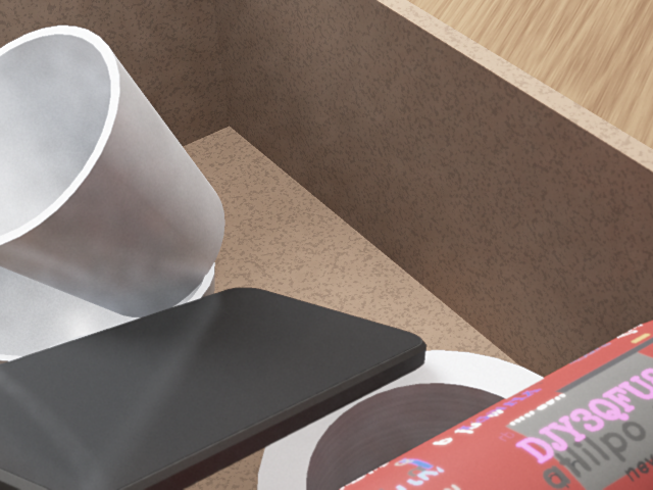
1. What's the range from the camera to the cup located at (34,152)? Tell me briefly.
The z-distance from the camera to the cup located at (34,152) is 46.0 cm.
2. camera to pixel (485,377) distance pls
Tell me briefly.
From the viewpoint of this photo, pixel (485,377) is 40.6 cm away.
3. I'd like the distance from the camera to pixel (51,63). Tell me briefly.
From the viewpoint of this photo, pixel (51,63) is 43.9 cm away.
